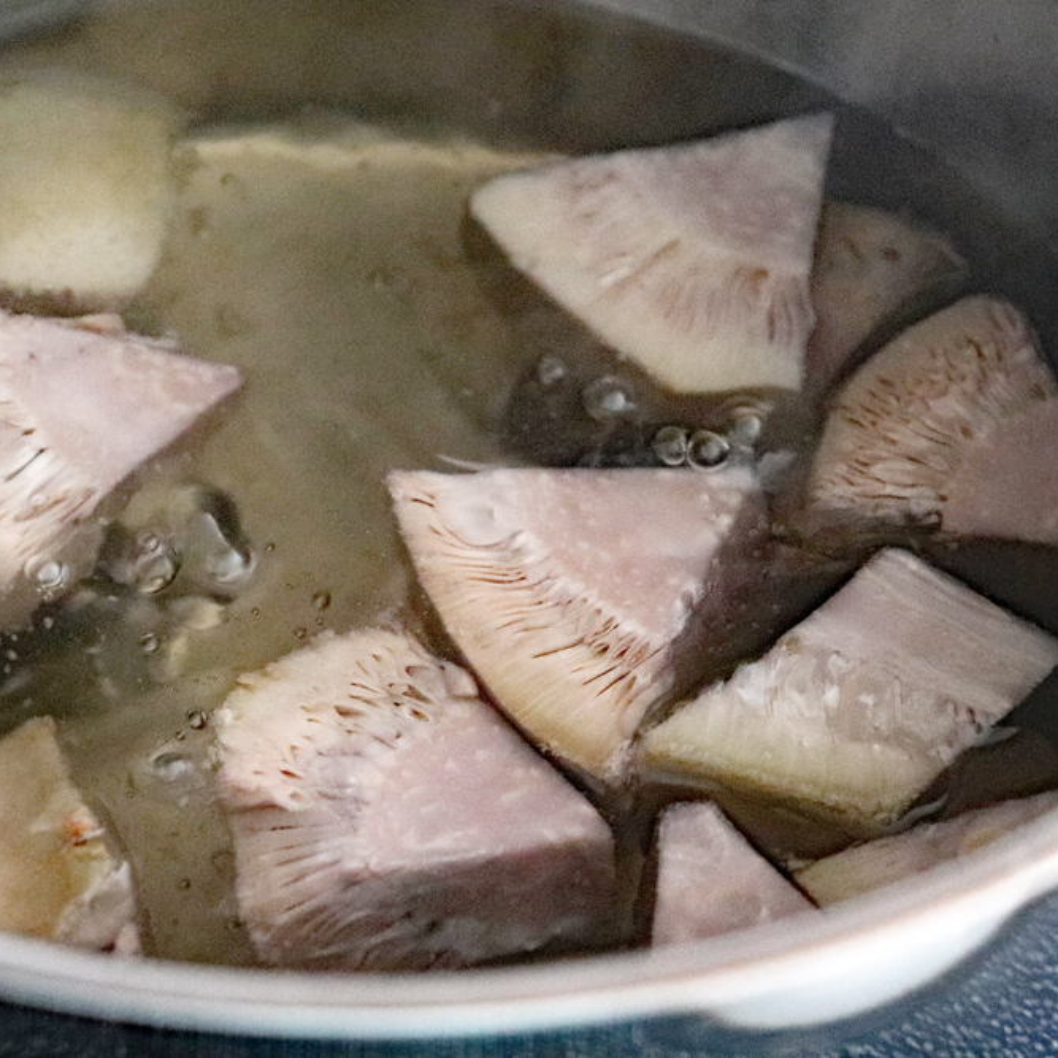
Q1. How far back from the lens is the pale jackfruit chunk at <858, 698>?
A1. approx. 282 millimetres

